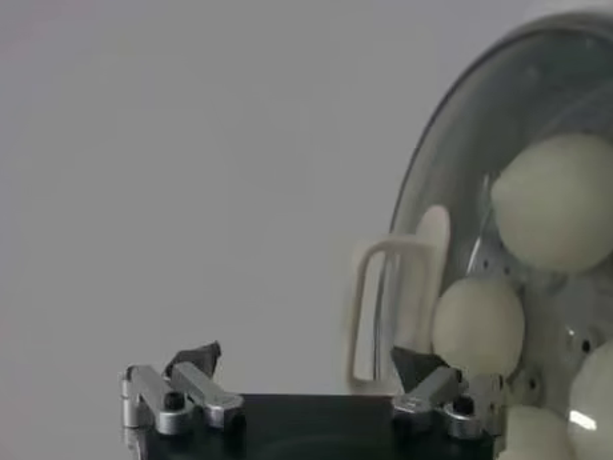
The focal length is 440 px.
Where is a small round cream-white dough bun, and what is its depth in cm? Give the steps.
Location: (561, 196)
Opposite edges: (550, 139), (583, 270)
Size in the image = √((583 - 550)² + (270 - 139)²) = 135 px
Physical size ≈ 7.6 cm
Distance = focal length · physical size / size in the image = 440 · 7.6 / 135 = 24.8 cm
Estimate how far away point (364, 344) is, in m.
0.557
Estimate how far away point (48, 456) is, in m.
0.556
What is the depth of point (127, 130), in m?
0.500
